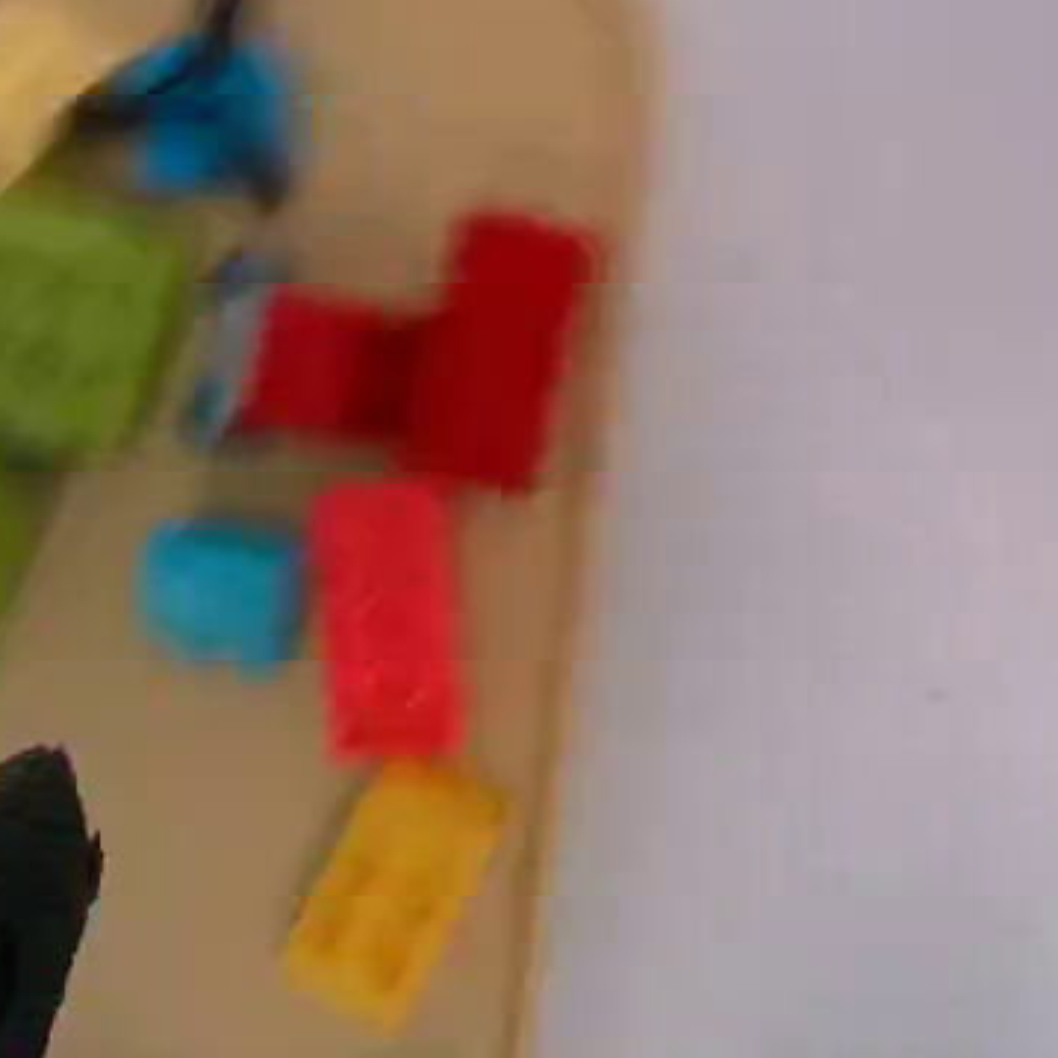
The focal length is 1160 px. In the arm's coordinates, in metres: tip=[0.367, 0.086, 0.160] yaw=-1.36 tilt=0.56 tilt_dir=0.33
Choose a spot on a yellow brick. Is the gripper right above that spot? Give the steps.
Yellow brick: at (390, 894)
Spot straight below the gripper: (707, 604)
Offset right in the picture ≈ -0.072 m
Offset up in the picture ≈ -0.064 m
Picture right, in the arm's axes = (cos(yaw), sin(yaw)) = (cos(-1.36), sin(-1.36)) = (0.209, -0.978)
Picture up, in the arm's axes = (-sin(yaw), cos(yaw)) = (0.978, 0.209)
Move = offset right * picture right + offset up * picture up = -0.072 * (0.209, -0.978) + (-0.064) * (0.978, 0.209) = (-0.078, 0.057) m
New position = tip + move = (0.367, 0.086) + (-0.078, 0.057) = (0.289, 0.143) m
Length of the move = sqrt((-0.078)^2 + 0.057^2) = 0.097 m
Lined up (within 0.02 m)? 0.097 >= 0.02, so no
